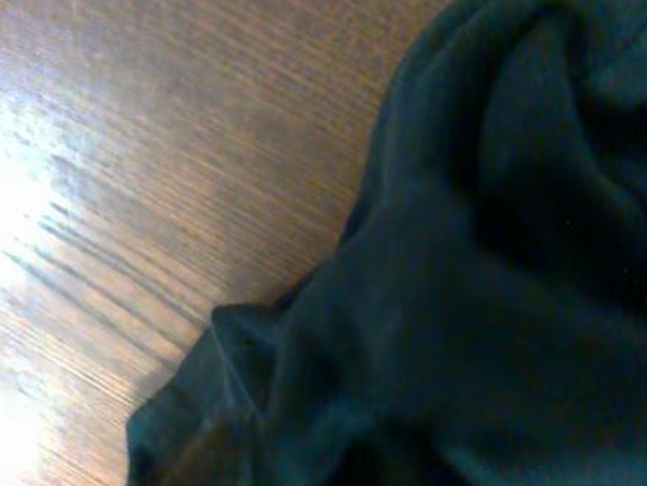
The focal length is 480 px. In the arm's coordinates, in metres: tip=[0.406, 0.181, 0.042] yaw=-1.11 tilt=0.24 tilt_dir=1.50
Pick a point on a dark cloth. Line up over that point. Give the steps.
Dark cloth: pixel (583, 166)
Spot straight below the gripper: (347, 327)
Offset right in the picture ~ 0.049 m
Offset up in the picture ~ 0.050 m
Picture right, in the arm's axes = (cos(yaw), sin(yaw)) = (cos(-1.11), sin(-1.11)) = (0.445, -0.896)
Picture up, in the arm's axes = (-sin(yaw), cos(yaw)) = (0.896, 0.445)
Move = offset right * picture right + offset up * picture up = 0.049 * (0.445, -0.896) + 0.050 * (0.896, 0.445) = (0.067, -0.022) m
New position = tip + move = (0.406, 0.181) + (0.067, -0.022) = (0.473, 0.159) m
Length of the move = sqrt(0.067**2 + (-0.022)**2) = 0.071 m
Lined up before the move (within 0.02 m)? 0.071 >= 0.02, so no
